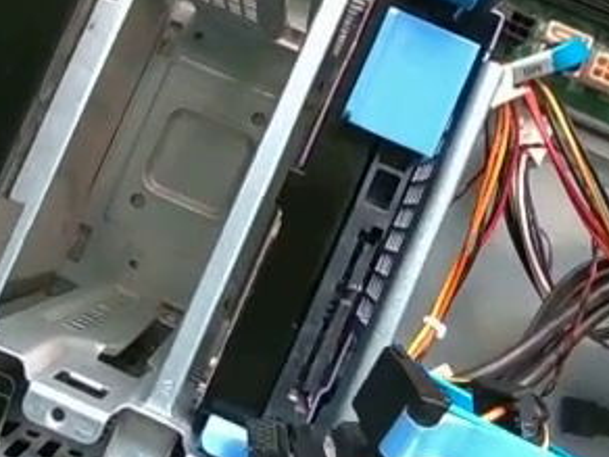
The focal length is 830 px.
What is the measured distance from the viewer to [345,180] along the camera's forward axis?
17.5cm

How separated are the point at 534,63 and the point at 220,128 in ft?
0.408

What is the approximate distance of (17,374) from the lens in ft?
0.561

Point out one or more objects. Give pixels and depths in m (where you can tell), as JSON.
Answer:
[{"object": "disk", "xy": [368, 257], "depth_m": 0.179}, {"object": "blue cable plug", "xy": [474, 445]}]

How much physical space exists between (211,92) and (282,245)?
0.163 metres

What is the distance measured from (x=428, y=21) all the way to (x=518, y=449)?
0.086 m

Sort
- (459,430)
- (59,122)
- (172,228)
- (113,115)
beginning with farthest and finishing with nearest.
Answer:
(172,228) → (113,115) → (59,122) → (459,430)

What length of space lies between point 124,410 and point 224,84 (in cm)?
17.9

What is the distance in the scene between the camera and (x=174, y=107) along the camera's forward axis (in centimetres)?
32.5

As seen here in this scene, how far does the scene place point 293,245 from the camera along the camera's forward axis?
176 millimetres

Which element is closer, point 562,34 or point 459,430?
point 459,430

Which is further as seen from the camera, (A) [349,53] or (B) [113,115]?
(B) [113,115]

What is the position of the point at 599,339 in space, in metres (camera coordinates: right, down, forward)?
(0.104, 0.038, 0.304)

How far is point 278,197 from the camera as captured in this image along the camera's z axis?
6.90 inches

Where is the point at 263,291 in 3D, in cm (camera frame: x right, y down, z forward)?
(-0.9, 1.3, 17.6)

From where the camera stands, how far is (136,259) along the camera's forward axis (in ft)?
1.066

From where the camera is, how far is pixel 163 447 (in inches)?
6.90

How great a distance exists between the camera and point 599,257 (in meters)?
0.289
